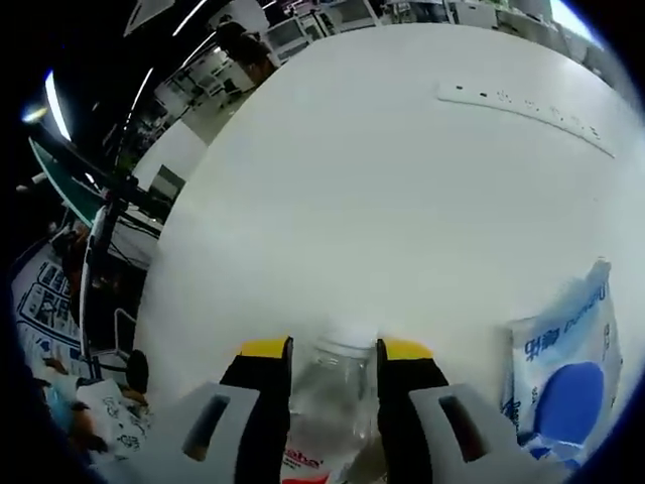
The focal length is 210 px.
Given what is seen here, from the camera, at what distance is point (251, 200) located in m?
0.23

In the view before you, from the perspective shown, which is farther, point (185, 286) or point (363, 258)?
point (185, 286)

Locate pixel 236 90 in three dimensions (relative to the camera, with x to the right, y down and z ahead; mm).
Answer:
(-1783, -2972, 2929)

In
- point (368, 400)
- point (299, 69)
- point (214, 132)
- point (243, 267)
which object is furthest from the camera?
point (214, 132)

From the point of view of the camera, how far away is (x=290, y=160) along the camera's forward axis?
22.8 centimetres

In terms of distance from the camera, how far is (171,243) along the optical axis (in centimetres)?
29.2

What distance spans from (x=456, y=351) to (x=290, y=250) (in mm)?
146

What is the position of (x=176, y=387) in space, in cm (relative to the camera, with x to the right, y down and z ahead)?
(-20.1, 18.3, 17.8)

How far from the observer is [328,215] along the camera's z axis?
0.18 m

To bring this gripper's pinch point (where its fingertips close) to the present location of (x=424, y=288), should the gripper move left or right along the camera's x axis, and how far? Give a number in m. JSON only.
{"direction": "right", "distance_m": 0.048}

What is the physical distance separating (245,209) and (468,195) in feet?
0.73

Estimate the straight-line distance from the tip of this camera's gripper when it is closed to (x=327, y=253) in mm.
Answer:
64

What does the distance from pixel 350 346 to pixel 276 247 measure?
0.345 ft

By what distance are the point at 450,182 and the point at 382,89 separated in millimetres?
181

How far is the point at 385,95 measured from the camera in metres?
0.21

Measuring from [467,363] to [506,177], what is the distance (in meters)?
0.14

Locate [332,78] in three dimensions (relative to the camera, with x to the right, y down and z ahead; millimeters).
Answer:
(2, -301, 292)

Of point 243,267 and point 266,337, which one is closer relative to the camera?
point 266,337

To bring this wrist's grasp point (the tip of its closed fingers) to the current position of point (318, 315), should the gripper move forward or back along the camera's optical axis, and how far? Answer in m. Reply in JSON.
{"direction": "forward", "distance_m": 0.019}

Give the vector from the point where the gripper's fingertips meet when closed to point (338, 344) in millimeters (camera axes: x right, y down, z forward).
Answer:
(-6, 10, 5)

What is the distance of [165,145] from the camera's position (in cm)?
118.4

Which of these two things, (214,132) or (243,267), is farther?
(214,132)

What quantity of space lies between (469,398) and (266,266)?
174 millimetres

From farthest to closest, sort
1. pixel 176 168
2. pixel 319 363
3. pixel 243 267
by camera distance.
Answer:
1. pixel 176 168
2. pixel 243 267
3. pixel 319 363

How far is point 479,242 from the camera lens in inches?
4.69

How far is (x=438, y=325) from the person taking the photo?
0.370ft

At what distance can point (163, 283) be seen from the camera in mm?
262
